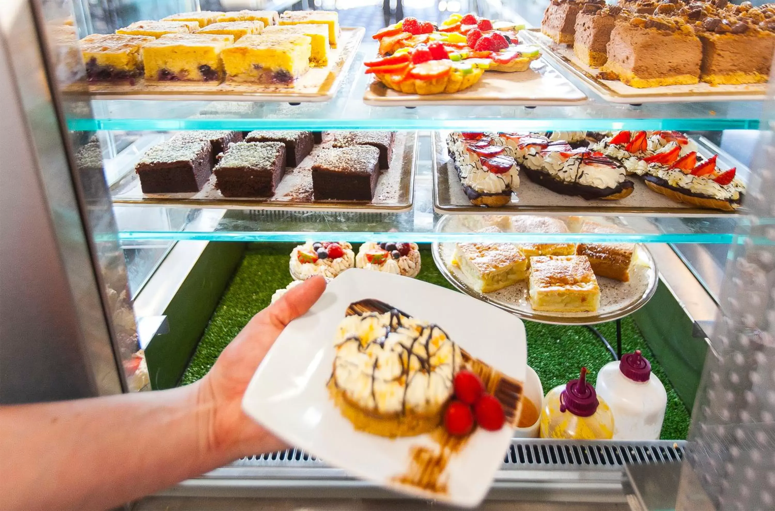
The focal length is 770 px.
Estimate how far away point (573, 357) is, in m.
1.245
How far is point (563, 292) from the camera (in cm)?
106.1
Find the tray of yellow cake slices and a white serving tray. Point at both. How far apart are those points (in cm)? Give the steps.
Tray of yellow cake slices: pixel (242, 67), depth: about 91.5 cm
White serving tray: pixel (640, 94), depth: about 86.1 cm
Gap across the image: about 46.0 cm
Depth gap = 91.5 - 86.1 = 5.4 cm
Distance = sqrt(gap across the image^2 + depth gap^2) = sqrt(46.0^2 + 5.4^2) = 46.3 cm
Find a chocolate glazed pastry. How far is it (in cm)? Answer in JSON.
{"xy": [579, 187], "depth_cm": 98.7}
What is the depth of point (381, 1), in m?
1.149
